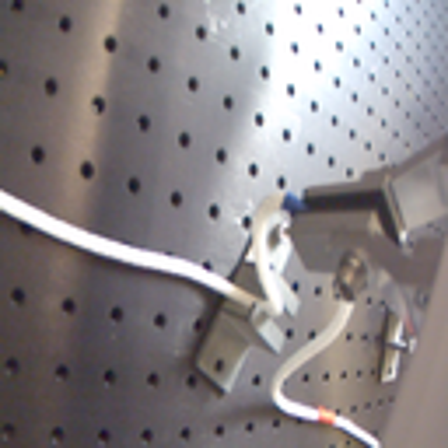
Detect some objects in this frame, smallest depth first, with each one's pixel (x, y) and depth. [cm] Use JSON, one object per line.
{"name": "white cable", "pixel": [15, 208], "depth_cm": 14.1}
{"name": "metal bracket", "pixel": [236, 330], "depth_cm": 21.6}
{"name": "metal bracket", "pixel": [393, 348], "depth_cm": 32.0}

